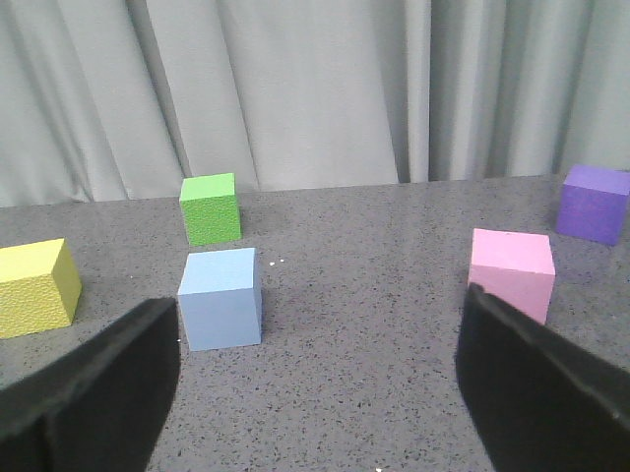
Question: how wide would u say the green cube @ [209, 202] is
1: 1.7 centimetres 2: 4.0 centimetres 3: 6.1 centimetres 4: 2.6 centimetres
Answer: 3

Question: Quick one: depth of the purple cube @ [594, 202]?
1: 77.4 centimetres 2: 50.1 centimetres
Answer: 2

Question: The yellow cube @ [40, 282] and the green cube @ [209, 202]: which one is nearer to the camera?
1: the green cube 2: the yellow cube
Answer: 2

